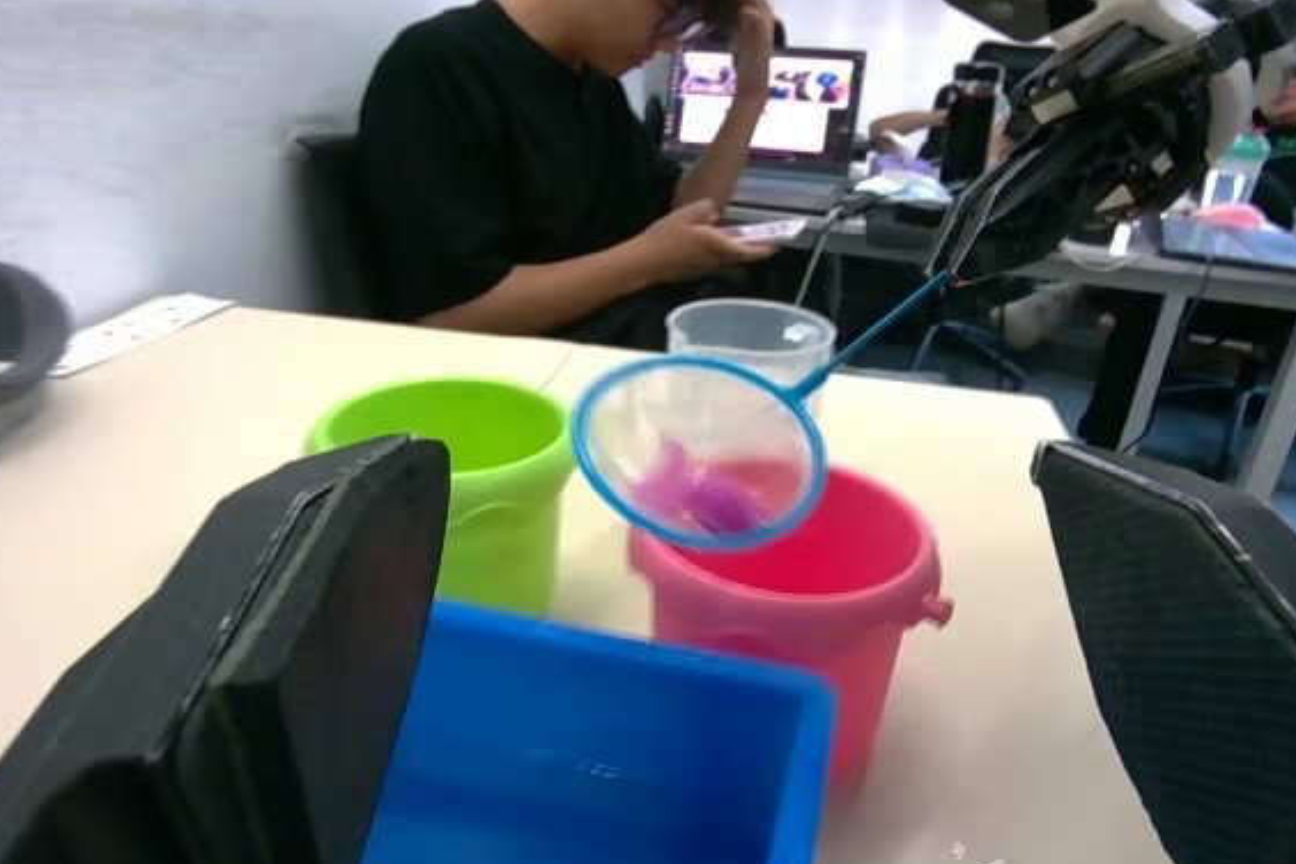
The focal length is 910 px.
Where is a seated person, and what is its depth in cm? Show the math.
Pixel: (548, 155)
Endpoints: (362, 104), (762, 108)
Apparent size = √((762 - 362)² + (108 - 104)²) = 400 px
Physical size ≈ 46.1 cm
Depth = focal length · physical size / apparent size = 910 · 46.1 / 400 = 104.9 cm
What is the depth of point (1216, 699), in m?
0.069
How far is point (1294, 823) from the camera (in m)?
0.062
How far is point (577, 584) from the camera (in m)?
0.458
